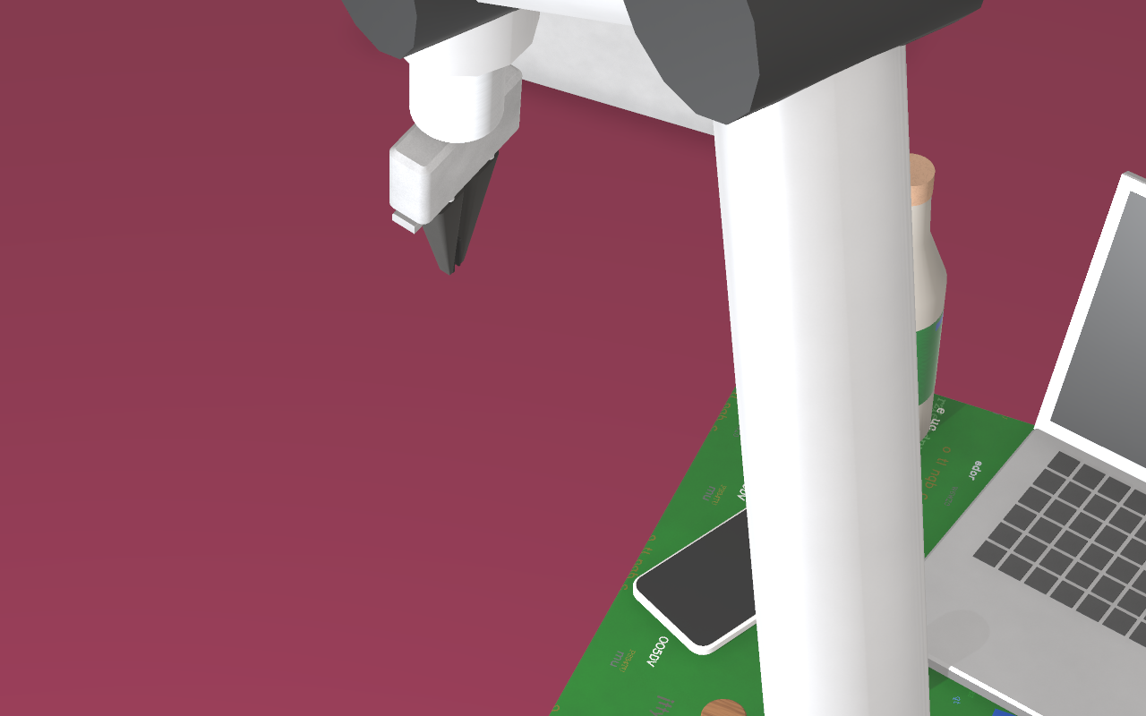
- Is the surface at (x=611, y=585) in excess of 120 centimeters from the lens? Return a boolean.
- true
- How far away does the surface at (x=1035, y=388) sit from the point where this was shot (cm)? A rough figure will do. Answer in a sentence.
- The estimated depth of the surface at (x=1035, y=388) from the camera is 286 centimeters.
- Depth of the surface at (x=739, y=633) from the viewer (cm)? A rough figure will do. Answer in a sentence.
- The photo places the surface at (x=739, y=633) at a depth of 185 centimeters.
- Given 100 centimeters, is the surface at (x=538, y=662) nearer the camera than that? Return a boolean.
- false
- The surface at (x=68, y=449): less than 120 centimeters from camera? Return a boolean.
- false
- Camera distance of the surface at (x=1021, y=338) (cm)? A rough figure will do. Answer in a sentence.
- The camera is separated from the surface at (x=1021, y=338) by 291 centimeters.
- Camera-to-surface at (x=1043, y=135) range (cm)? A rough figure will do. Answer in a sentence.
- The surface at (x=1043, y=135) lies at roughly 312 centimeters from the camera.
